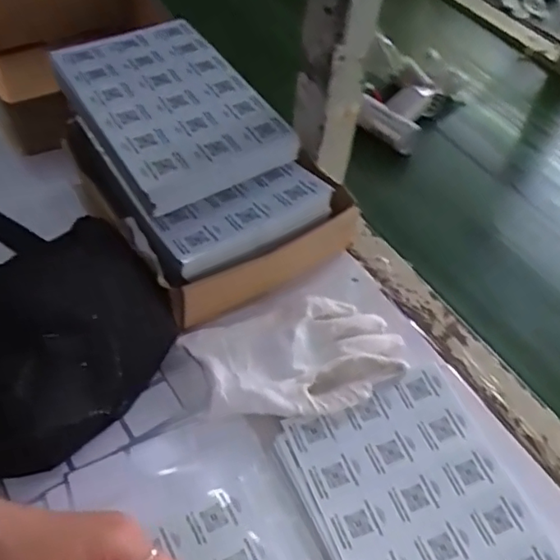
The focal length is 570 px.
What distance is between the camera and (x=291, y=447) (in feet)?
1.322

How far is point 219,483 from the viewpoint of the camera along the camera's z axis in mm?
388

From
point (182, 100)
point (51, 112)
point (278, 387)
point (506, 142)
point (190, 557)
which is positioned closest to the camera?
point (190, 557)

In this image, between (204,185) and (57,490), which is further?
(204,185)

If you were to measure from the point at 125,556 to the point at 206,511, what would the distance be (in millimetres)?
75

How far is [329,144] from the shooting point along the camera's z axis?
19.73 inches

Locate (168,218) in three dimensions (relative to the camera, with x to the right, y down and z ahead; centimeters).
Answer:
(-8.5, -4.8, 43.7)

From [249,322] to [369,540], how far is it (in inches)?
7.45

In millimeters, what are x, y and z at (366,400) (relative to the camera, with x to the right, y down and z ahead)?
(64, 89, 421)

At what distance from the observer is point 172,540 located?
370 millimetres

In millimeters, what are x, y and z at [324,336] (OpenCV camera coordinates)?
(36, 45, 460)

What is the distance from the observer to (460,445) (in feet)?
1.341

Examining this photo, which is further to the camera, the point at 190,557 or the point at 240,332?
the point at 240,332

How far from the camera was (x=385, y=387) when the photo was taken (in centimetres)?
43.3

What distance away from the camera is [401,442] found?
0.408 m

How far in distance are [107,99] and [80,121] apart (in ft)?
0.163

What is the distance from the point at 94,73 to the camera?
1.614 ft

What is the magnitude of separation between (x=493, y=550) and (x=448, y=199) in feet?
2.090

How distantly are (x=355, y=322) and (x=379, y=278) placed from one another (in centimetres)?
6.1

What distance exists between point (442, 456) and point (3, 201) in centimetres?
44.4

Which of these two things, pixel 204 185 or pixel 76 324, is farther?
pixel 204 185

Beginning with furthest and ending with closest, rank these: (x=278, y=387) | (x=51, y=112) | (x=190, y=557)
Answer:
1. (x=51, y=112)
2. (x=278, y=387)
3. (x=190, y=557)

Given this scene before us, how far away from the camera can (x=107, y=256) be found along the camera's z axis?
40.7 centimetres
